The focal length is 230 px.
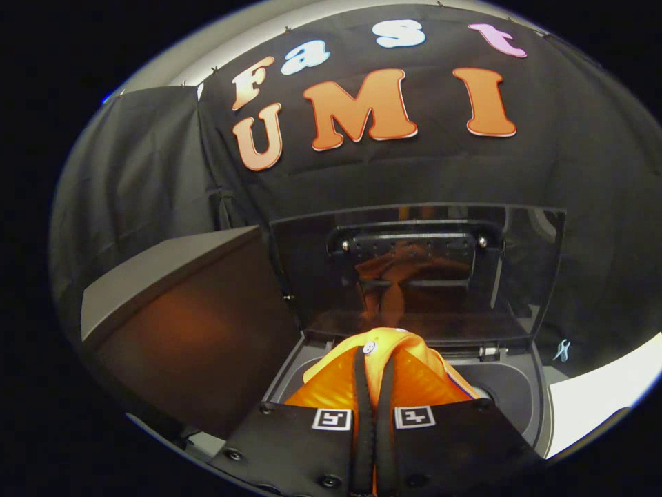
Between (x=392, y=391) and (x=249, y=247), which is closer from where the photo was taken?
(x=392, y=391)

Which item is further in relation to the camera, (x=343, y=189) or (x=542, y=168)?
(x=343, y=189)

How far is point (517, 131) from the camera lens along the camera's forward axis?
0.422 m

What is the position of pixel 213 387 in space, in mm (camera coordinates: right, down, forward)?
(-159, 189, 199)

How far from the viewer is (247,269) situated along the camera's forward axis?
319mm

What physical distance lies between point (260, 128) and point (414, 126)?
0.692 meters

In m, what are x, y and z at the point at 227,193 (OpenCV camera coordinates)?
(-0.612, -0.360, 1.179)

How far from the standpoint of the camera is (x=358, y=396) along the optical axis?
7.7cm

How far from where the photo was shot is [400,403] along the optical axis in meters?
0.068

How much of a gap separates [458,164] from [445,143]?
91 mm

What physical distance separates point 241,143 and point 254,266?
0.982 meters

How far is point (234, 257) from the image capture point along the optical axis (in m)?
0.296

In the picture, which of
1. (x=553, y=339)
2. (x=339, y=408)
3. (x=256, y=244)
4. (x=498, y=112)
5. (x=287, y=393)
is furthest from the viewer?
(x=553, y=339)

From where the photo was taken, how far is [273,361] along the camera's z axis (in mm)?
320

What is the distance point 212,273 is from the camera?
0.255 meters

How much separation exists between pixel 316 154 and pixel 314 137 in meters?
0.078

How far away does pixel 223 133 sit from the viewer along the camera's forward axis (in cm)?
102.9
